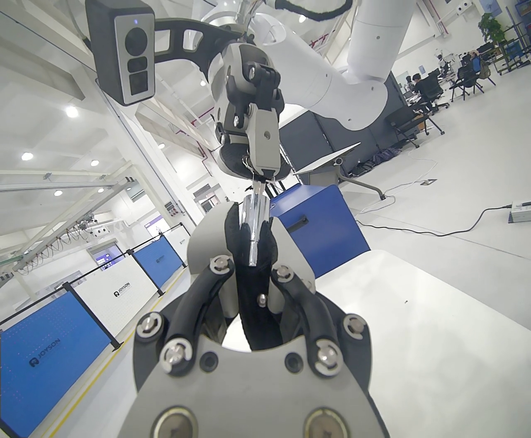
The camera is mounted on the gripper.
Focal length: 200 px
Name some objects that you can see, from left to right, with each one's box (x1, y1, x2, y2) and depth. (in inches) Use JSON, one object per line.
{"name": "white partition panel", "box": [75, 256, 157, 336], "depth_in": 127.8}
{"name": "blue partition panel", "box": [135, 236, 183, 288], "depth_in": 185.6}
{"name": "white partition panel", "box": [165, 226, 190, 263], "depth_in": 237.2}
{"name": "blue cabinet", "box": [270, 185, 370, 277], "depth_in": 25.5}
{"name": "dark gray partition", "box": [280, 73, 407, 173], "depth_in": 146.4}
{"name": "white folding table", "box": [295, 142, 385, 200], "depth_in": 95.1}
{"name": "black office chair", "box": [385, 106, 445, 148], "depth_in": 133.8}
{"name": "black office chair", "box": [417, 74, 450, 111], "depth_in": 156.5}

